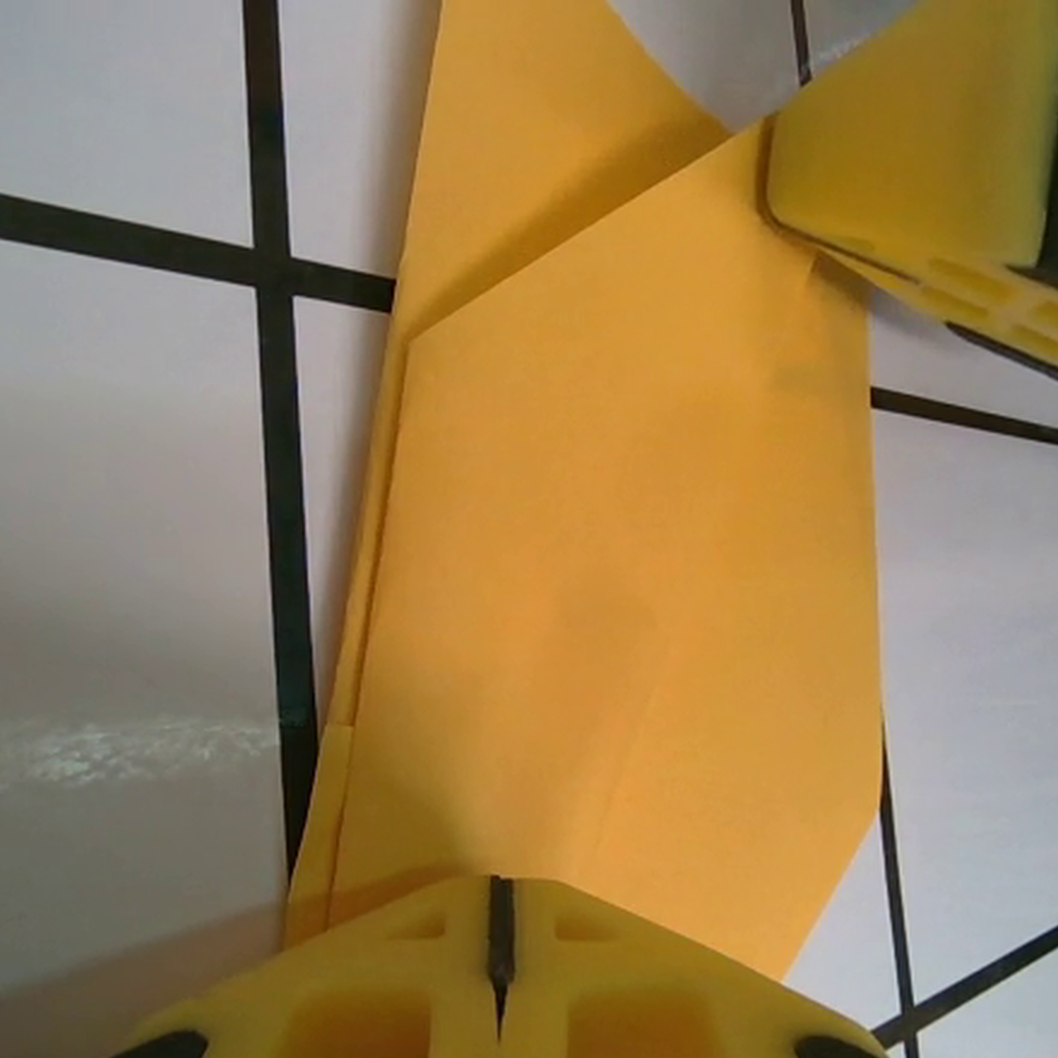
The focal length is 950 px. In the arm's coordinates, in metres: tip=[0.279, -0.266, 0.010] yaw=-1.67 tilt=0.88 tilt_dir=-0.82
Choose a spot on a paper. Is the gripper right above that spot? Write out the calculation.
Paper: pixel (611, 554)
Where the gripper would land: (464, 920)
Gap right in the picture ≈ 0.018 m
Gap up in the picture ≈ 0.040 m
Picture right, in the arm's axes = (cos(yaw), sin(yaw)) = (cos(-1.67), sin(-1.67)) = (-0.099, -0.995)
Picture up, in the arm's axes = (-sin(yaw), cos(yaw)) = (0.995, -0.099)
Move = gap right · picture right + gap up · picture up = 0.018 · (-0.099, -0.995) + 0.040 · (0.995, -0.099) = (0.038, -0.022) m
New position = tip + move = (0.279, -0.266) + (0.038, -0.022) = (0.317, -0.288) m
Length of the move = √(0.038² + (-0.022)²) = 0.044 m
Lined up (within 0.02 m)? 0.044 ≥ 0.02, so no
